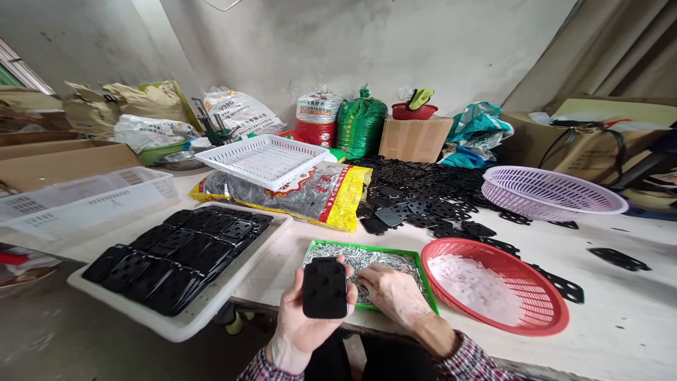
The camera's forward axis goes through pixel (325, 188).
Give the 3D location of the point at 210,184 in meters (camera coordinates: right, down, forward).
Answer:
(-0.406, -0.021, 0.588)

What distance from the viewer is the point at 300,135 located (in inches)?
44.51

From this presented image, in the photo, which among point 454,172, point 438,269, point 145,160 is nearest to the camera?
point 438,269

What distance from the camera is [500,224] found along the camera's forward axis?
512mm

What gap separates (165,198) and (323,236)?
0.71 metres

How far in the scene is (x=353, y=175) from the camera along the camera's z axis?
0.57 m

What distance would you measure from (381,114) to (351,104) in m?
0.20

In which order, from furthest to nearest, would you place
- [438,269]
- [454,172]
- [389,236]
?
1. [454,172]
2. [389,236]
3. [438,269]

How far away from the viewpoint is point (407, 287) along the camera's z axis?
26.2 cm

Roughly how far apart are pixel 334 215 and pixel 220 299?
1.028 feet

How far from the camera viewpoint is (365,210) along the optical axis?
525 mm

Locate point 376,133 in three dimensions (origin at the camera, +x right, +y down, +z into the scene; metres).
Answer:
(0.313, -0.463, 1.036)

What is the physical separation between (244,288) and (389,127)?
1.00 m

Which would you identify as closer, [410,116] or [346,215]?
[346,215]

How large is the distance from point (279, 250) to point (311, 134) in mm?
983

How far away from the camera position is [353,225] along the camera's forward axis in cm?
44.8

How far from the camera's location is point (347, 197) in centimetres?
49.7

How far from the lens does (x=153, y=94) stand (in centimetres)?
116.2

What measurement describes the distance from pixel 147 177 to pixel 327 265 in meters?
1.05

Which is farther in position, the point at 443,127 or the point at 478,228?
the point at 443,127

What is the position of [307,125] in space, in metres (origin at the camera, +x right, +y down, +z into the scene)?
(-0.124, -0.562, 1.102)

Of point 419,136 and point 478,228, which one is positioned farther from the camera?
point 419,136

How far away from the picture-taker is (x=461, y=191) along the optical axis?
2.169ft
